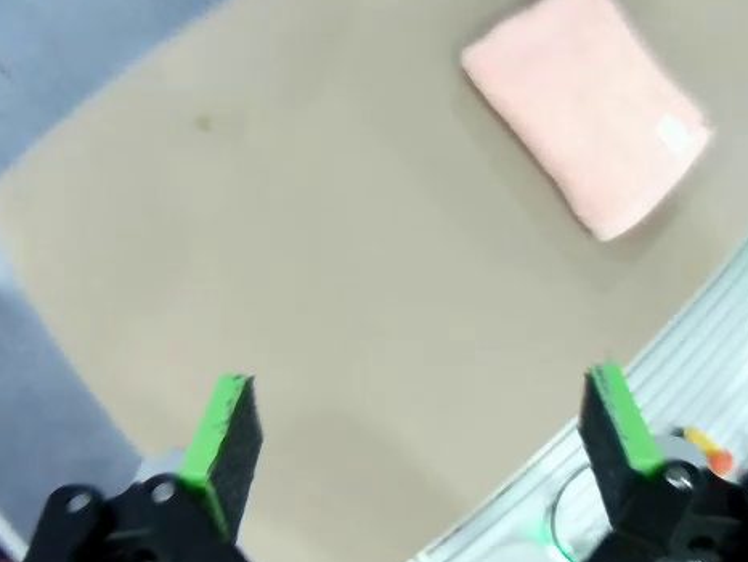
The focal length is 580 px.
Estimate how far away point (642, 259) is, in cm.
65.4
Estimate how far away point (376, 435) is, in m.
0.569
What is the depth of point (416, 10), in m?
0.624
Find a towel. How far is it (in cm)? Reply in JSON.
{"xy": [564, 68], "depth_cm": 59.1}
